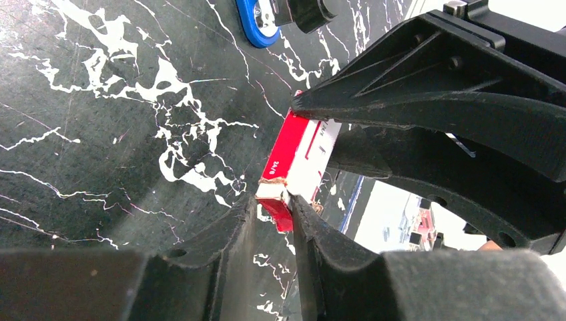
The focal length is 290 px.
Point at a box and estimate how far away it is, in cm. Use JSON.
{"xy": [298, 160], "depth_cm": 14.5}
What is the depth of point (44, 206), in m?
0.13
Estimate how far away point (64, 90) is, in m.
0.13
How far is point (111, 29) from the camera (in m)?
0.14
